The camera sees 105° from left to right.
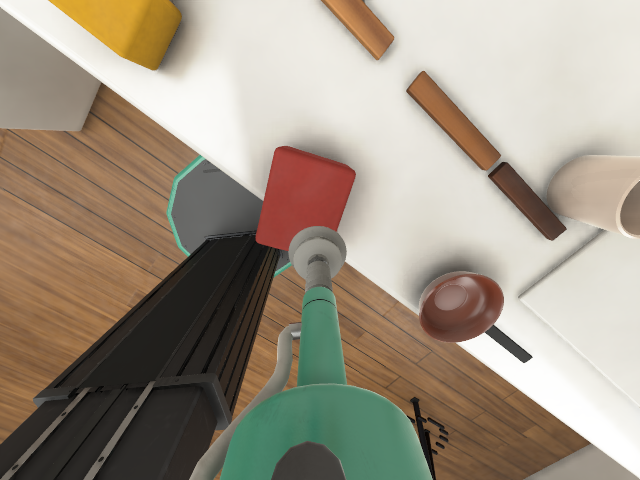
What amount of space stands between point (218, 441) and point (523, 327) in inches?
18.51

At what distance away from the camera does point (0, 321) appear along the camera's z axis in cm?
140.8

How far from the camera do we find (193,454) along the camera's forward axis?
32.7 centimetres

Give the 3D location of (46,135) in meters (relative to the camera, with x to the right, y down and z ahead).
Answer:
(-1.172, -0.448, 1.054)

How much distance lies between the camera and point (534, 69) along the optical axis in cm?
25.3

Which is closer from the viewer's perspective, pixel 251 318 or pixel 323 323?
pixel 323 323

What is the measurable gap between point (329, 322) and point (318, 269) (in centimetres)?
4.7

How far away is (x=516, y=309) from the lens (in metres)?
0.37

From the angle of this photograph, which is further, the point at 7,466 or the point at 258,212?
the point at 258,212

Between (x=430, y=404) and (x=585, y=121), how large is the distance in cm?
203.6

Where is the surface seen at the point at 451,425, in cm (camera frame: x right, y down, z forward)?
(98.9, 139.5, 185.0)

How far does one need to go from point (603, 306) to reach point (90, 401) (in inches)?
30.06

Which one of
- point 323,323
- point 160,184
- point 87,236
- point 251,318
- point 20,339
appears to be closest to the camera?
point 323,323

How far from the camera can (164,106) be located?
25.9cm

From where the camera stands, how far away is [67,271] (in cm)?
129.9

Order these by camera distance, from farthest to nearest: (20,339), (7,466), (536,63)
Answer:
(20,339)
(7,466)
(536,63)

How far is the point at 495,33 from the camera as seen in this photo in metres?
0.24

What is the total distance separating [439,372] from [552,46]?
1.85 metres

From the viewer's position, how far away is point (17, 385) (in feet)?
5.24

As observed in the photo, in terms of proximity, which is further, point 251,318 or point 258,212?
point 258,212

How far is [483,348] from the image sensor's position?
1.299ft

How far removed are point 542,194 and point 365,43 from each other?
27.4 centimetres

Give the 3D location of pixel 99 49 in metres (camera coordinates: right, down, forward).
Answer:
(-0.214, -0.185, 0.239)
